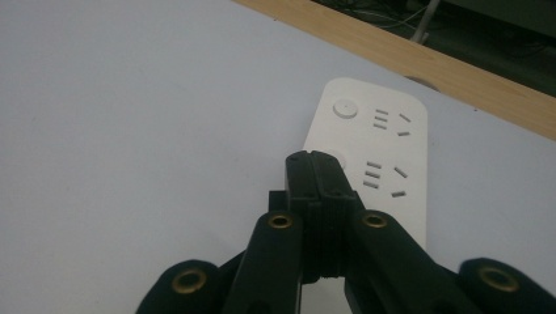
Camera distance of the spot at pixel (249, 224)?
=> 15.6 centimetres.
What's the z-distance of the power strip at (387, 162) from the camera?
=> 15.1 centimetres.
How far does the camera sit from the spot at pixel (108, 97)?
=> 20.2 centimetres.
